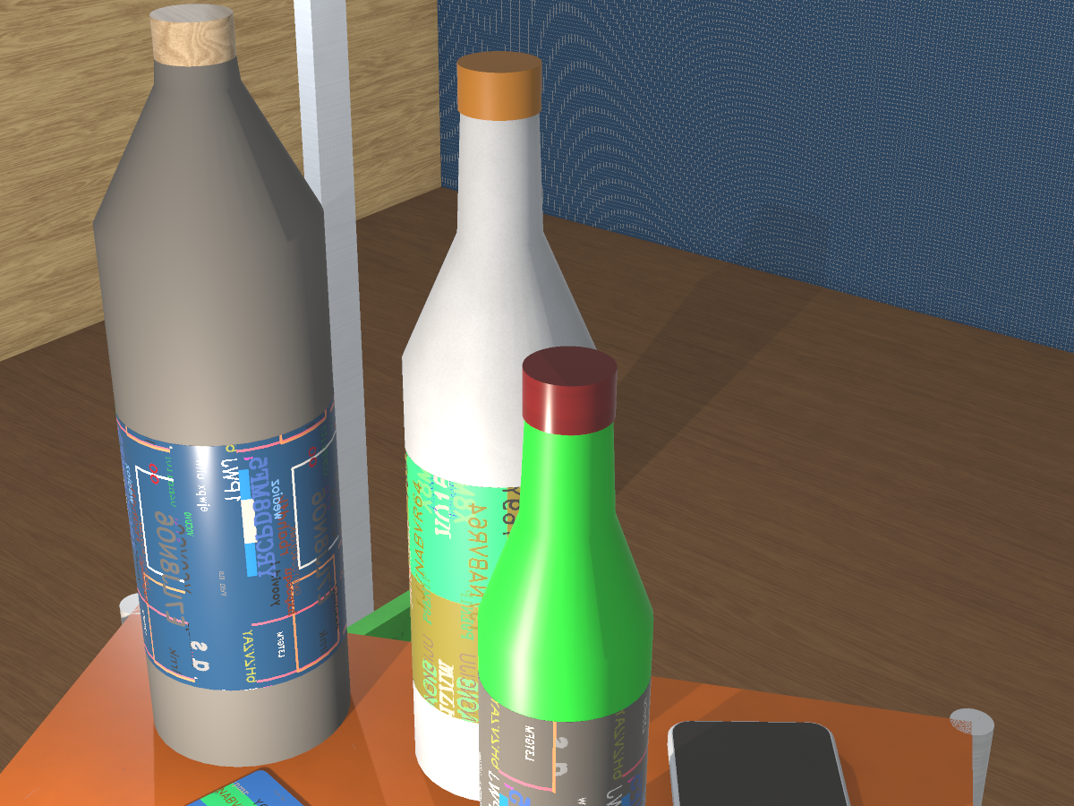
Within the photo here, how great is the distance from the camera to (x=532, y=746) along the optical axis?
0.541 meters

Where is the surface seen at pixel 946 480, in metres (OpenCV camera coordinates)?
(0.862, 0.163, 3.398)

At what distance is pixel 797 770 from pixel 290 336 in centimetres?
27.8

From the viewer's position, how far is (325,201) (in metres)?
2.186

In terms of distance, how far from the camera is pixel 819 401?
12.235ft

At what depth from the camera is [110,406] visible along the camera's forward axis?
12.094 ft

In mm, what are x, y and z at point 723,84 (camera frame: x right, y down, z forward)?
(499, -850, 4316)

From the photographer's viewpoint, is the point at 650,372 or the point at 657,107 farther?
the point at 657,107

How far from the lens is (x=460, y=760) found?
0.665m

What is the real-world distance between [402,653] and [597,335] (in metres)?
3.312

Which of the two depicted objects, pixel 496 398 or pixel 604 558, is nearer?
pixel 604 558

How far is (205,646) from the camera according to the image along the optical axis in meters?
0.663

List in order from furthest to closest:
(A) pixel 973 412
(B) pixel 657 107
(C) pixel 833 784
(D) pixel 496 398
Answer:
1. (B) pixel 657 107
2. (A) pixel 973 412
3. (C) pixel 833 784
4. (D) pixel 496 398

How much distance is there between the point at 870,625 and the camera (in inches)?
114.77

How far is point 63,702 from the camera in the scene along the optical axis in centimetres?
72.9

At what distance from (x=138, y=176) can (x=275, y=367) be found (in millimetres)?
87

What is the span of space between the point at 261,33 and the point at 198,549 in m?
3.837
